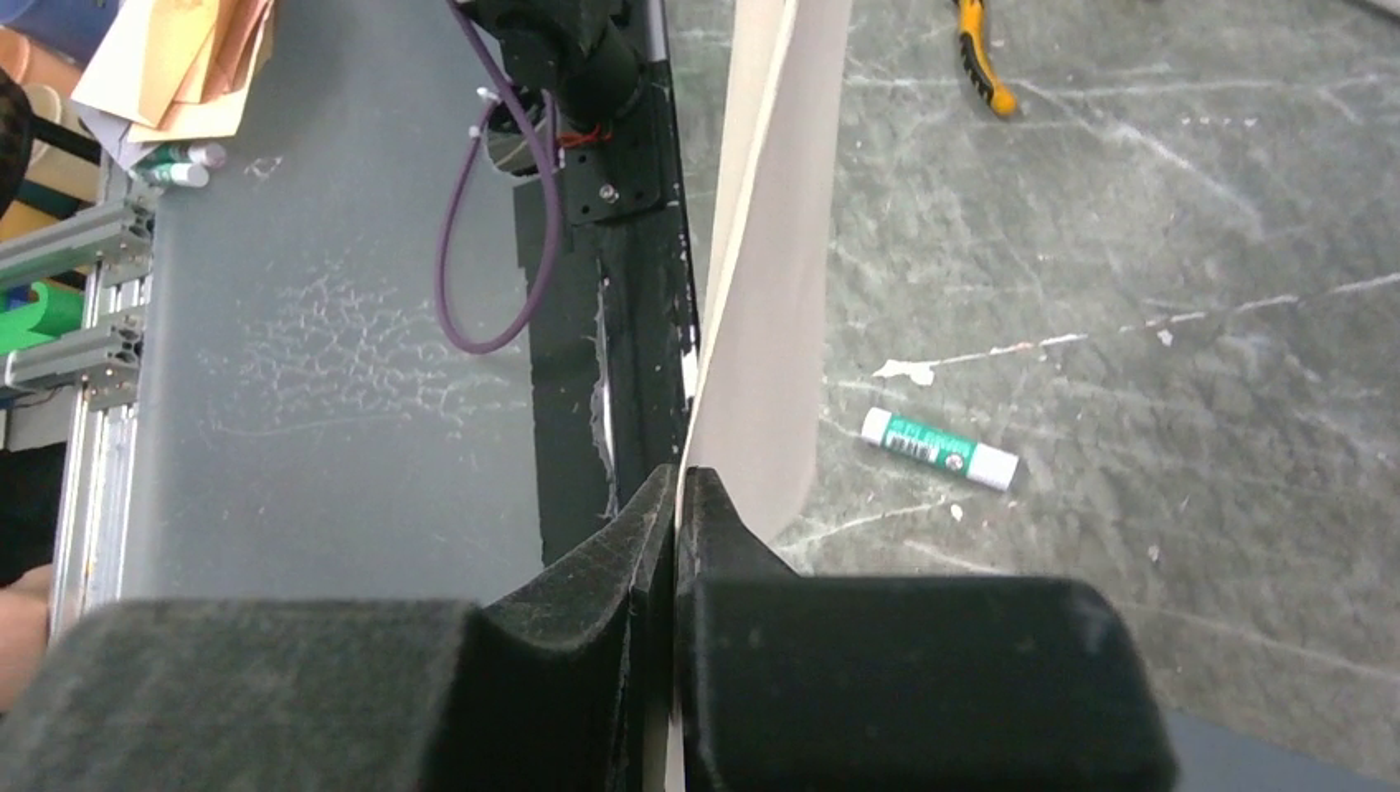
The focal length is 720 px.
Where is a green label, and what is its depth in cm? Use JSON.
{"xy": [917, 441], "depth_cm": 39.0}
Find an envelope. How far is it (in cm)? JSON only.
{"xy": [137, 66], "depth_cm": 58.8}
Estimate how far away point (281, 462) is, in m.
0.543
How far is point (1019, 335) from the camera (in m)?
0.398
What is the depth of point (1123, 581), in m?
0.358
